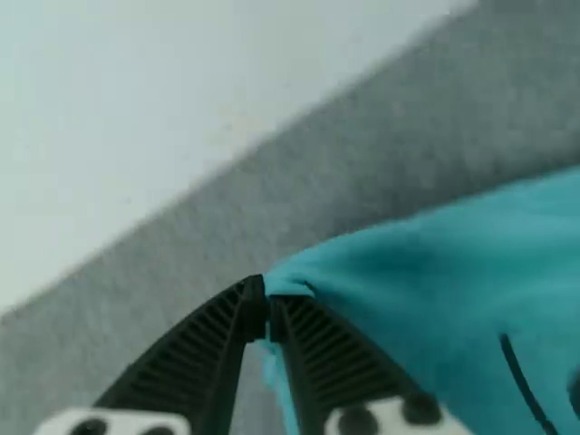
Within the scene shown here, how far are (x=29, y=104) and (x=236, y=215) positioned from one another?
0.14 m

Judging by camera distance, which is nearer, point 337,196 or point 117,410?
point 117,410

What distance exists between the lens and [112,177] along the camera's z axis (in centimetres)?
29.3

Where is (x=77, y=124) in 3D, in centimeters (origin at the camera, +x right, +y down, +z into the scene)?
(-13.1, -5.9, 25.6)

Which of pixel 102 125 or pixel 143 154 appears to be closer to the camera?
pixel 102 125

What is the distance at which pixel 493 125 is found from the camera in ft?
0.88

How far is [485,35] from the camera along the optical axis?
30.7cm

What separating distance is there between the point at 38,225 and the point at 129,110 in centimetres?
10.6

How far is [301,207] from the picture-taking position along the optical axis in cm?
28.4

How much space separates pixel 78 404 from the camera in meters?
0.27

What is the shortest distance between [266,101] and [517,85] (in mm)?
175

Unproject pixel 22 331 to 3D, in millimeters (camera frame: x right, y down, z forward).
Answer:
(-201, 85, 310)

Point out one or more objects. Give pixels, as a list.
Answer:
- teal T-shirt (435, 273)

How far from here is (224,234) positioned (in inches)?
11.59

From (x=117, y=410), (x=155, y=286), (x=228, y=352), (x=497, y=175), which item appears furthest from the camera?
(x=155, y=286)

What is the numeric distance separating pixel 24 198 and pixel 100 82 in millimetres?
95

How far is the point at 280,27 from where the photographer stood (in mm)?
276

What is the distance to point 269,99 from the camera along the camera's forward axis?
0.31 metres
